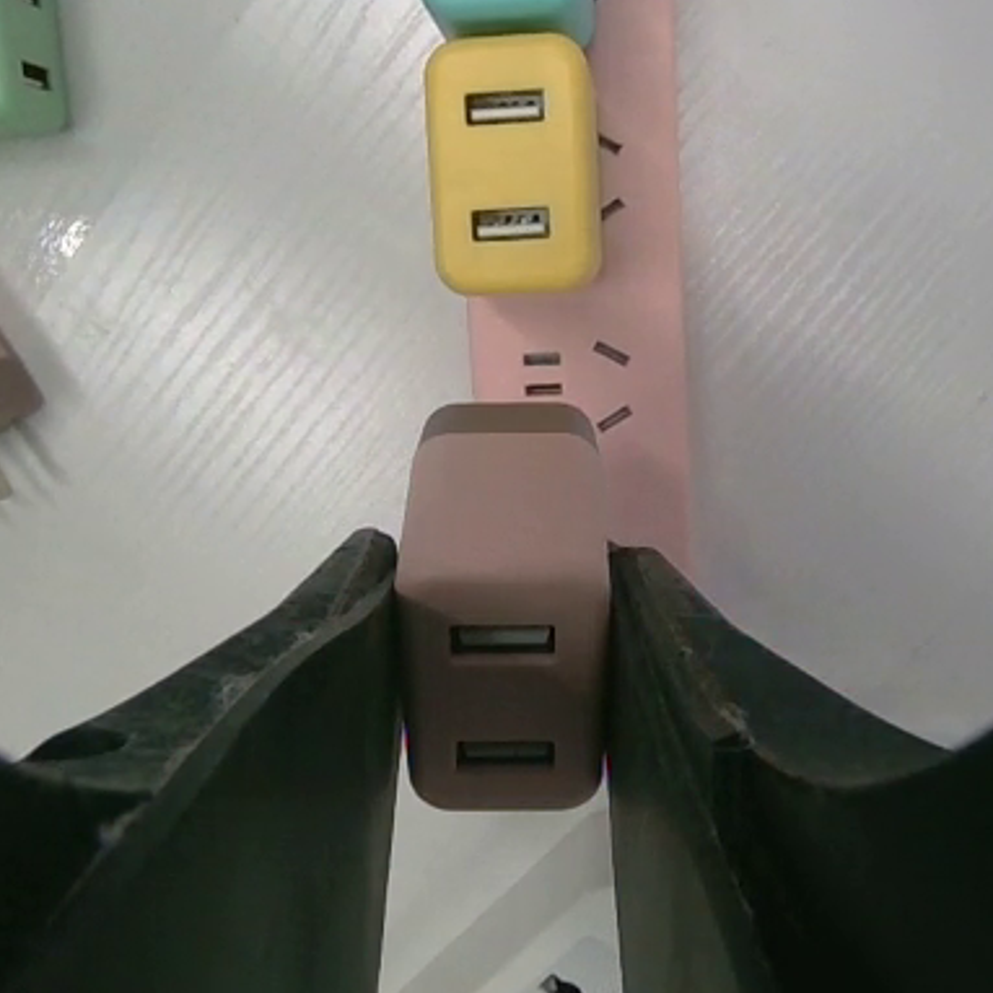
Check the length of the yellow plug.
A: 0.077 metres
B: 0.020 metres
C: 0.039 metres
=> C
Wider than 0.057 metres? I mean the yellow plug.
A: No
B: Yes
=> A
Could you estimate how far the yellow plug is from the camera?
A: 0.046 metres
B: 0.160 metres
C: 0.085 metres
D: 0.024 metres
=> B
